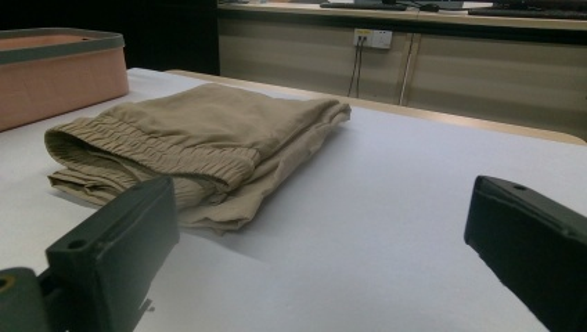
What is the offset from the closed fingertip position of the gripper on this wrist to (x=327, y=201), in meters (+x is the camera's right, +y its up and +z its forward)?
(0.021, -0.024, 0.146)

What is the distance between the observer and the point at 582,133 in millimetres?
1269

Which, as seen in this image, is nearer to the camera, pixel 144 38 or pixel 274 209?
pixel 274 209

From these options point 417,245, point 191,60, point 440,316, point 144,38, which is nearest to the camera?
point 440,316

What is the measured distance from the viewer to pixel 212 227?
213 mm

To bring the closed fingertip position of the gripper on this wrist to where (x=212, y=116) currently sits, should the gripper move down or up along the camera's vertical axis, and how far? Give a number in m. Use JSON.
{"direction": "up", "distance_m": 0.065}

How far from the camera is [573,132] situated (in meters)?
1.28

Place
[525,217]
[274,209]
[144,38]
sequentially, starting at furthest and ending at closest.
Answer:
[144,38] > [274,209] > [525,217]

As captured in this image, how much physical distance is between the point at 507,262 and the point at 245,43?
1.71 meters

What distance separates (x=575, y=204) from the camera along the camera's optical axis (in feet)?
0.85

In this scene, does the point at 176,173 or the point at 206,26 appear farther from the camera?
the point at 206,26

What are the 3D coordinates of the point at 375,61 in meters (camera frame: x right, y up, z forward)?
(0.397, 0.499, 1.438)

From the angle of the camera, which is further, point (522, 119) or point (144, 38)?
point (522, 119)

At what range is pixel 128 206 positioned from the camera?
70mm

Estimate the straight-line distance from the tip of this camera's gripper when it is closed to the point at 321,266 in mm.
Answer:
104

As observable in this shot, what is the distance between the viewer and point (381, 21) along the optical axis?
111.1 centimetres

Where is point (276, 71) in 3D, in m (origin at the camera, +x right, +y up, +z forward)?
(-0.091, 0.513, 1.633)

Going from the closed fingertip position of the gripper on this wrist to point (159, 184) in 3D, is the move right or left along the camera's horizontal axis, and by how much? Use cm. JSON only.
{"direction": "left", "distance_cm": 4.5}

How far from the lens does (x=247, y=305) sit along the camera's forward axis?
17.1 centimetres

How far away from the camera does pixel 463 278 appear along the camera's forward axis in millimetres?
190

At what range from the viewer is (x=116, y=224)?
0.209ft

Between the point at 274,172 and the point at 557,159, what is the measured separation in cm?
31.2

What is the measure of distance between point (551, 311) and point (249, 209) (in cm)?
16.2

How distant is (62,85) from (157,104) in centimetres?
14.5

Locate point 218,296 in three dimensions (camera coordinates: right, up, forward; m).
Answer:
(-0.044, -0.077, 0.175)

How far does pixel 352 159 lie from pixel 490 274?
162mm

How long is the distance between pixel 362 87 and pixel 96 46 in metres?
1.28
